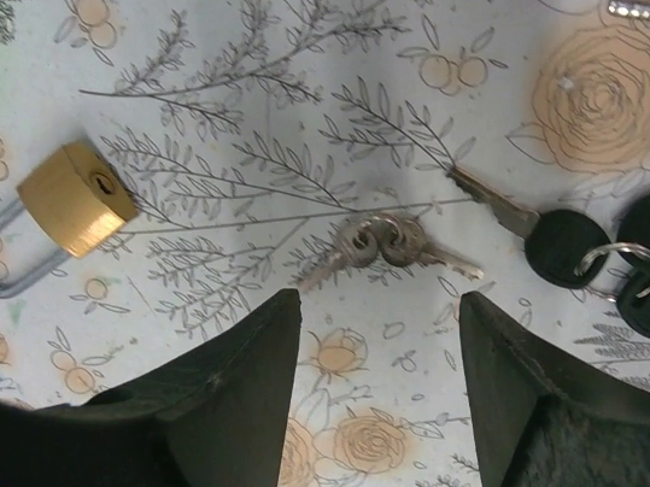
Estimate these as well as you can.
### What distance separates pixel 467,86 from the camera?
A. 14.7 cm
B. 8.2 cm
A. 14.7 cm

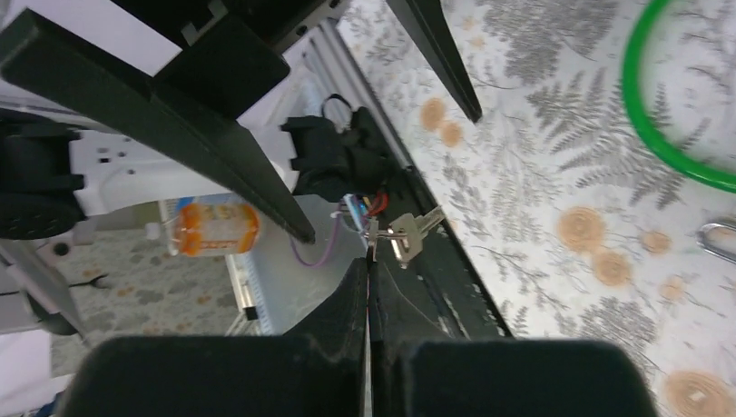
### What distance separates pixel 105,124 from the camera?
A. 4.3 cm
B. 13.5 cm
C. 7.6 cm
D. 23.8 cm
B. 13.5 cm

